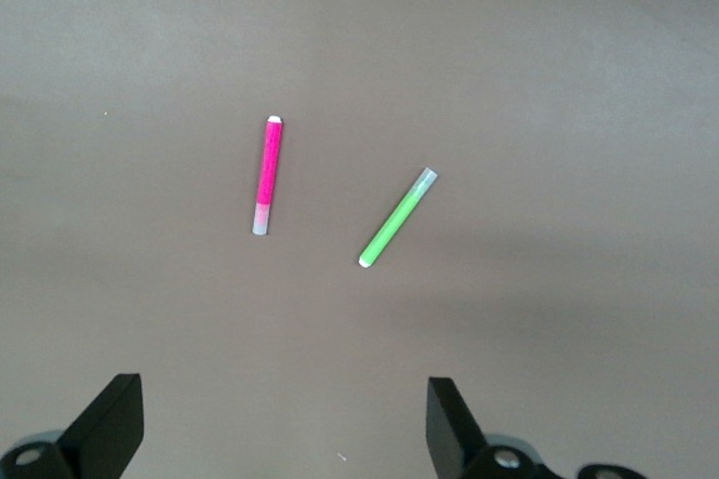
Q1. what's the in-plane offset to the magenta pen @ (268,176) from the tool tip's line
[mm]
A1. Left: 45 mm; up: 56 mm.

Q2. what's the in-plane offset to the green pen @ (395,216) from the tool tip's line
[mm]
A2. Right: 97 mm; up: 11 mm.

